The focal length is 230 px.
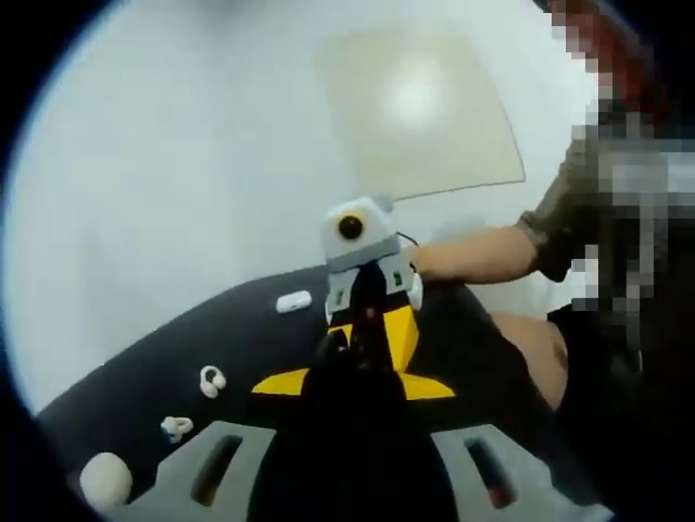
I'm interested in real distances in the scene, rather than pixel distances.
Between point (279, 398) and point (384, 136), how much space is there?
71.1 cm

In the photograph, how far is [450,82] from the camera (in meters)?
0.518

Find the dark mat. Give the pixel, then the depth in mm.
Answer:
(251,338), 273 mm

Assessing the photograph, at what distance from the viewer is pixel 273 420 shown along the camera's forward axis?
64 millimetres

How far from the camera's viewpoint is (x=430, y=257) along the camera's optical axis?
11.86 inches

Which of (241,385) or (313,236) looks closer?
(241,385)

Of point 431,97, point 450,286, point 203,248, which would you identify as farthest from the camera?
point 203,248

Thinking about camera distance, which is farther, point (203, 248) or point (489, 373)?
point (203, 248)

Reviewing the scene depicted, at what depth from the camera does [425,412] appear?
0.069m

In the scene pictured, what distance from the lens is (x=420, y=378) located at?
0.315 feet

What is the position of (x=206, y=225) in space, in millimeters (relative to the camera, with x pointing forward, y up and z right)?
(665, 142, -508)

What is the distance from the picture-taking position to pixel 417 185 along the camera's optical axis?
25.23 inches

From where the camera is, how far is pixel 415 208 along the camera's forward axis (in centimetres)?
66.0

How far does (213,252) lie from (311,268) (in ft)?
1.164

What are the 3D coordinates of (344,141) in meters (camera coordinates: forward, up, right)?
(0.640, 0.387, -0.030)

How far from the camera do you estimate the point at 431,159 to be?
0.611 metres

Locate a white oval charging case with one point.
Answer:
(105,479)

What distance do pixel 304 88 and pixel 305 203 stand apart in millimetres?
425

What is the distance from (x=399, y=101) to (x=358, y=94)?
0.132 m
